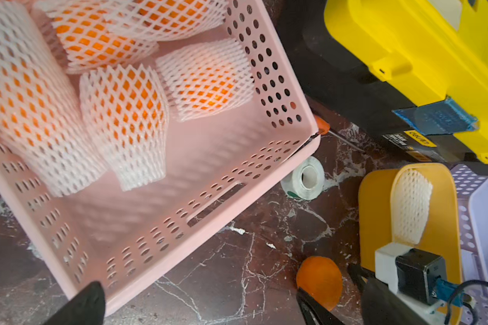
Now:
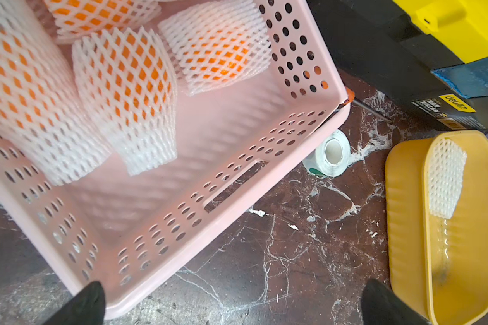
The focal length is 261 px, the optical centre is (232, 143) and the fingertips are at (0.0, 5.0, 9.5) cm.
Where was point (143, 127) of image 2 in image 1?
[137, 149]
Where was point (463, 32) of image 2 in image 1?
[411, 82]
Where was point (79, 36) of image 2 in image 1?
[87, 68]
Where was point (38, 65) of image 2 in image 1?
[50, 93]
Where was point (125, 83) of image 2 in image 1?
[124, 111]
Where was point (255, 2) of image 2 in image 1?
[241, 44]
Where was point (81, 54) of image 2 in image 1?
[88, 84]
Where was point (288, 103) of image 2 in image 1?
[269, 131]
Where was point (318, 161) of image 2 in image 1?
[295, 185]
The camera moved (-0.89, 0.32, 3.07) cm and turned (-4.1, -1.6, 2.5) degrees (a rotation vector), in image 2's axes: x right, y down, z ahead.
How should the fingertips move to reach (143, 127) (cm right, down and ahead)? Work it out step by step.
Same point in image 1: (137, 149)
Lens distortion: small
Corrected for the turn = (137, 149) rotated by (4.1, 1.6, -2.5) degrees = (145, 134)
Parallax in y = 134 − 127 = 7 px, too small to triangulate
Depth by eye ≈ 18.8 cm
Right of the camera = (x − centre x) × depth ÷ focal length = (143 − 232) × 18.8 ÷ 261 = -6.4 cm
Down from the camera = (y − centre y) × depth ÷ focal length = (127 − 143) × 18.8 ÷ 261 = -1.2 cm
Offset = (right, down, depth) − fingertips = (-6.4, -1.2, 18.8) − (0.0, 5.0, 9.5) = (-6.4, -6.2, 9.3) cm
Between the fingers? no
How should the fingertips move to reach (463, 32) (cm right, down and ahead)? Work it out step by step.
Same point in image 1: (411, 82)
Lens distortion: small
Corrected for the turn = (411, 82) rotated by (4.1, 1.6, -2.5) degrees = (422, 52)
Parallax in x = 422 − 463 = -41 px
Pixels from centre = 422 − 232 = 190 px
Depth = (focal length × move right − pixels from centre × move ahead) ÷ parallax = (261 × (-0.89) − 190 × 3.07) ÷ (-41) = (-232.29 − 583.3) ÷ (-41) = -815.59 ÷ (-41) = 19.9 cm
Right of the camera ≈ 17.7 cm
Down from the camera ≈ -8.0 cm
Offset = (right, down, depth) − fingertips = (17.7, -8.0, 19.9) − (0.0, 5.0, 9.5) = (17.7, -13.0, 10.4) cm
Between the fingers? no
